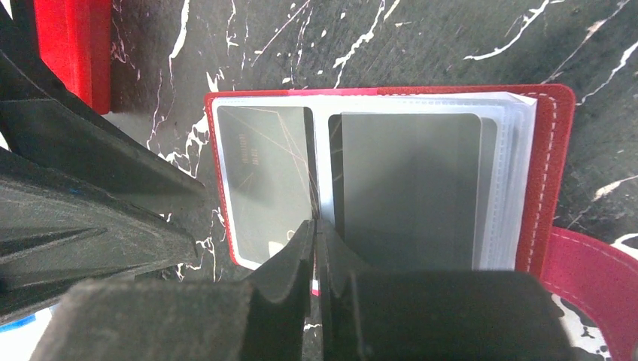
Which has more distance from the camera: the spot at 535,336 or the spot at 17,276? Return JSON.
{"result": "spot at 17,276"}
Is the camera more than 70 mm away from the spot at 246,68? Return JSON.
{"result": true}
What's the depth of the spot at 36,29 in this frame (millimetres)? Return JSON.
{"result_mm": 196}
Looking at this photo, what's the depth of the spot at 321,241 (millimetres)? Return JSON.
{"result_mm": 126}
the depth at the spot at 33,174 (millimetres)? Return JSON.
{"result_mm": 104}
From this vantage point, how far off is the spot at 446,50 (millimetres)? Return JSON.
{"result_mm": 104}
